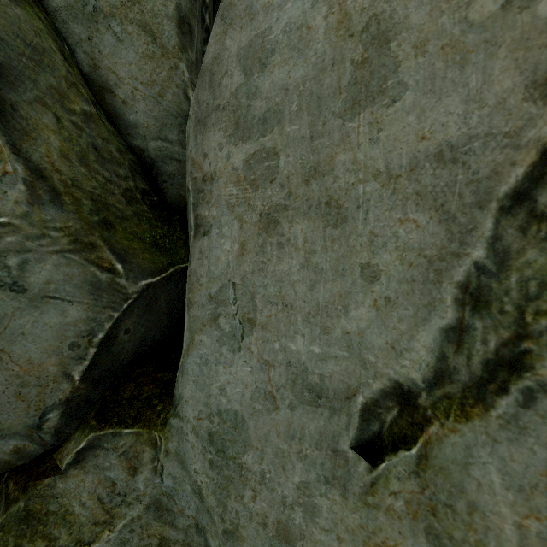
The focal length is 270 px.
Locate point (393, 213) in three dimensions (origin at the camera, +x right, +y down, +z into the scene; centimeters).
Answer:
(39, -20, 90)

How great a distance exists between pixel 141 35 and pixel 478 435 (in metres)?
3.12

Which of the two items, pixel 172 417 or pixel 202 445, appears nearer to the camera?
pixel 202 445

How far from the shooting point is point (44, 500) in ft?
4.10

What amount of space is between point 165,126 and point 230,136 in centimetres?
146

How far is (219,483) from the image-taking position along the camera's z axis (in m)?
1.12

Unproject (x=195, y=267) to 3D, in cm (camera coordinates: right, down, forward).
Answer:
(-37, -3, 129)

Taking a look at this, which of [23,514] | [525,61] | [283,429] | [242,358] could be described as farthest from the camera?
[23,514]

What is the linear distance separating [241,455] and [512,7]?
5.55 ft

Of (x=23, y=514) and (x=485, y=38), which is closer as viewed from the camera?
(x=485, y=38)

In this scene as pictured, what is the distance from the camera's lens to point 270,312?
1098mm

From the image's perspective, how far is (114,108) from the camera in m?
2.18

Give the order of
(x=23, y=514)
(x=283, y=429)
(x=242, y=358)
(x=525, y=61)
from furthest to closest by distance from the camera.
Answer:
(x=23, y=514)
(x=242, y=358)
(x=283, y=429)
(x=525, y=61)

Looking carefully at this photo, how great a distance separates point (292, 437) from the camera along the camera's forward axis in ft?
3.32

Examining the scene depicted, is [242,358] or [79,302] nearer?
[242,358]

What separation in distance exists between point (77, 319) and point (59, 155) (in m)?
0.97

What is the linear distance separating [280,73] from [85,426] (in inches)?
72.4

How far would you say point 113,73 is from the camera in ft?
6.98

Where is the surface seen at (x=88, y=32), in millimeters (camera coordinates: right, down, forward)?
(-1374, -1787, 2031)

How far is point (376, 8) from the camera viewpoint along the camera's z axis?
0.91 m

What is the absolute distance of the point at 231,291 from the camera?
3.87 ft

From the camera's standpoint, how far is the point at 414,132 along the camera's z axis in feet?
2.85

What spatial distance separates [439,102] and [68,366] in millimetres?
1983
